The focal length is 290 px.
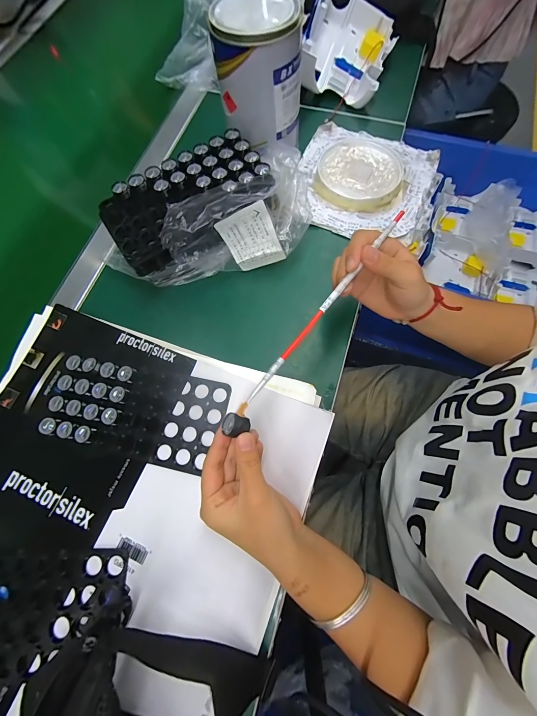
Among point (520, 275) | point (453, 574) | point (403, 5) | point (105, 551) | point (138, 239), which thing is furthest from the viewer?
point (520, 275)

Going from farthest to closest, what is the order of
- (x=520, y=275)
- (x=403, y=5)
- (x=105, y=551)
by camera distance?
(x=520, y=275)
(x=403, y=5)
(x=105, y=551)

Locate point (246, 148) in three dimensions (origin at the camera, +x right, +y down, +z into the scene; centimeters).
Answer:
(-2.6, -24.9, 34.7)

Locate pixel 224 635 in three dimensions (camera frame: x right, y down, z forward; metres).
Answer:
(-0.039, 0.246, 0.264)

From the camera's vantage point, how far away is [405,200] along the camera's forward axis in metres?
0.41

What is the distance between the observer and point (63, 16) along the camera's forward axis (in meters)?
0.70

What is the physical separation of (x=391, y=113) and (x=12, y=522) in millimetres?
745

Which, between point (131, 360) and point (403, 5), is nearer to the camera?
point (131, 360)

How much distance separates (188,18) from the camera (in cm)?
49.6

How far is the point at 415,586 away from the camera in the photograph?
1.202 ft

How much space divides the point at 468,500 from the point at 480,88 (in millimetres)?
988

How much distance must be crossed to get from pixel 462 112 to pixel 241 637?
114.3cm

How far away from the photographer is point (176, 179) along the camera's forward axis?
34.2cm

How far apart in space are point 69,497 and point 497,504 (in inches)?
15.70

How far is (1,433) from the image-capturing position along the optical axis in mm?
334

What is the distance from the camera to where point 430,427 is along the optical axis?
0.34 m

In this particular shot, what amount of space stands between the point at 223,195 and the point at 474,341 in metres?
0.34

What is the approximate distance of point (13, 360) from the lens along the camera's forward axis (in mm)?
364

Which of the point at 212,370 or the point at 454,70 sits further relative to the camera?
the point at 454,70

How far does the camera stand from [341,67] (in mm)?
487

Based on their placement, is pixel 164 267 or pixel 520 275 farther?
pixel 520 275

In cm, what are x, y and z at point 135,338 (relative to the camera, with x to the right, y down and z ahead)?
(-16.3, -2.4, 36.1)

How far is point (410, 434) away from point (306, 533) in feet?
0.60
